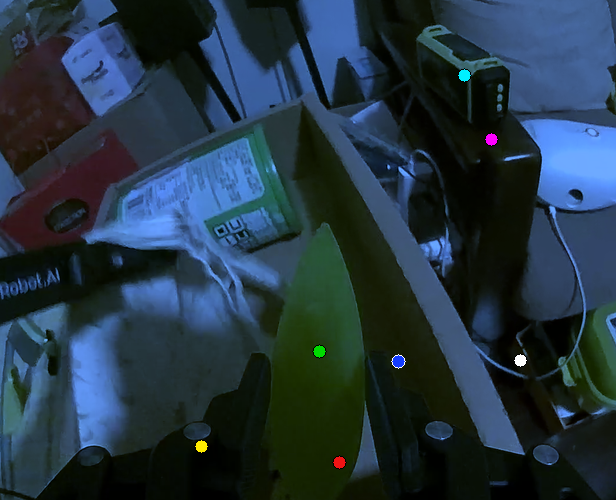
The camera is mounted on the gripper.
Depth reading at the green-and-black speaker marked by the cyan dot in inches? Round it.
14 inches
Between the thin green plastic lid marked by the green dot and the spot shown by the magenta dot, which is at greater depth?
The spot shown by the magenta dot
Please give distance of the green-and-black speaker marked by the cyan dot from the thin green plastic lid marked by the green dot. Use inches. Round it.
15 inches
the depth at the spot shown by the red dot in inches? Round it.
4 inches
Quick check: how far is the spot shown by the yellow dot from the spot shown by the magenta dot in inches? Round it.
17 inches
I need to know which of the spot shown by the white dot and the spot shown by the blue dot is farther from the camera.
The spot shown by the white dot
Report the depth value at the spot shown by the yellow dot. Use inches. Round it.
3 inches
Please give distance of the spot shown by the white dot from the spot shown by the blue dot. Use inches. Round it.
24 inches
